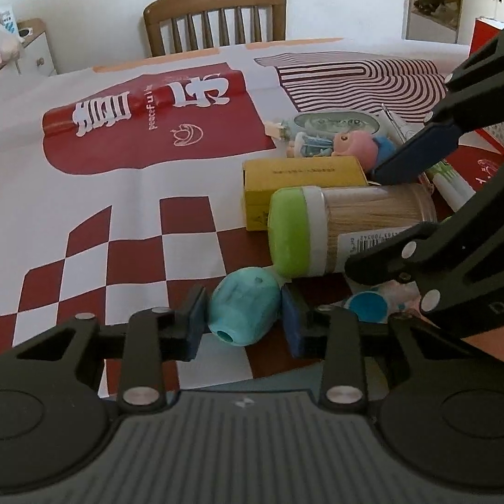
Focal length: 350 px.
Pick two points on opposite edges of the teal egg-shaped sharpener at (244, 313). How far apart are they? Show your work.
Real span ≈ 3.5 cm
Opposite edges: (244, 267), (244, 345)
Apparent span = 345 - 267 = 78 px
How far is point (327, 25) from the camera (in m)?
1.077
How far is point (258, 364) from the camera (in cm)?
14.2
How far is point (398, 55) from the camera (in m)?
0.431
